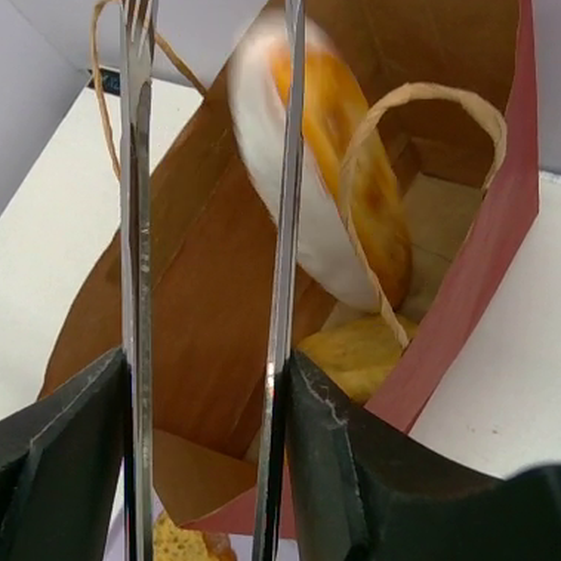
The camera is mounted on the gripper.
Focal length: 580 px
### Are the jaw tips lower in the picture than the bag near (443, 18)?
Yes.

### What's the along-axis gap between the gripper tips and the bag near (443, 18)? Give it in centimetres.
25.8 cm.

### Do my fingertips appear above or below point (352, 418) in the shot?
Above.

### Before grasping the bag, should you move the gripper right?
Yes.

